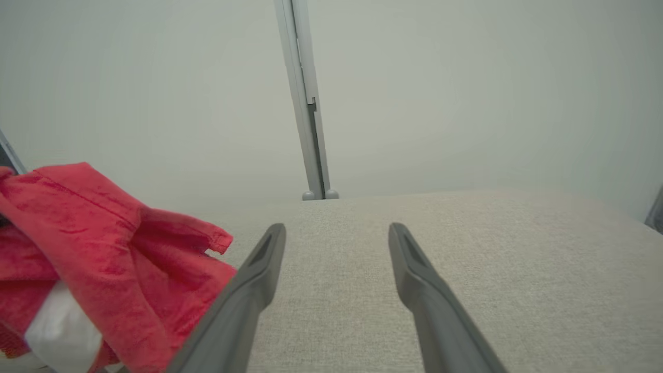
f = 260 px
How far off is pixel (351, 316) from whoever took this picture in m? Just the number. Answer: 0.222
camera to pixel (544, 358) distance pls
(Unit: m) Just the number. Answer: 0.174
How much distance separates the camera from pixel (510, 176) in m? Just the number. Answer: 0.710
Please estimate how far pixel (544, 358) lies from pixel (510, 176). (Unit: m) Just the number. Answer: 0.671
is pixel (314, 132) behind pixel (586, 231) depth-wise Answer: Yes.
